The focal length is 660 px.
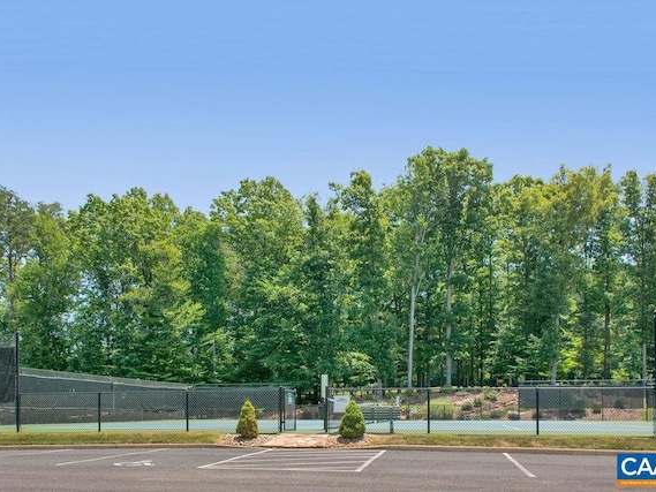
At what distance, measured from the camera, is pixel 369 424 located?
2883cm

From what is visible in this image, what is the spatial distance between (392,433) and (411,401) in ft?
77.0

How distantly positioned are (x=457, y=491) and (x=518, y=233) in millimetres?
44713

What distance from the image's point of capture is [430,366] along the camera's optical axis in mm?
61196

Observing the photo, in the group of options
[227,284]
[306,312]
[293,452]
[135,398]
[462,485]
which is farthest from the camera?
[227,284]

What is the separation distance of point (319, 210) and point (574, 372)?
29.7 m

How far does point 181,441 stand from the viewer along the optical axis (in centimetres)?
2300

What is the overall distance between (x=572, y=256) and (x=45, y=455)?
4057 cm

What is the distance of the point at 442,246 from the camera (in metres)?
53.5

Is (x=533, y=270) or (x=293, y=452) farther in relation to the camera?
(x=533, y=270)

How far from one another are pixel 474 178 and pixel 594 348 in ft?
55.1

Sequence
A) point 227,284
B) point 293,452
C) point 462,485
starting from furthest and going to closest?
point 227,284 → point 293,452 → point 462,485

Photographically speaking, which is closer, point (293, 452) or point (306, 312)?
point (293, 452)

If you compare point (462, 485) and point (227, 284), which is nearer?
point (462, 485)

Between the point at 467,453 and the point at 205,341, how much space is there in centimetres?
3295

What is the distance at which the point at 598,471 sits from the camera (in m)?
16.2

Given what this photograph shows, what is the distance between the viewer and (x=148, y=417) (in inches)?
1357

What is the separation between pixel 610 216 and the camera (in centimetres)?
5527

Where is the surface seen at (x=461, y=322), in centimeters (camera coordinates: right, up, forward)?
(1181, -672, 5867)

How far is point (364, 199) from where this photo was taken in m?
52.7

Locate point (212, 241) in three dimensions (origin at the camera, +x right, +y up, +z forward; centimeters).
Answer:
(-951, 38, 5477)

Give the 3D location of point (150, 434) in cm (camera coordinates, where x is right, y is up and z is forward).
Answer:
(-641, -683, 2399)

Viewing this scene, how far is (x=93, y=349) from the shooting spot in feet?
161
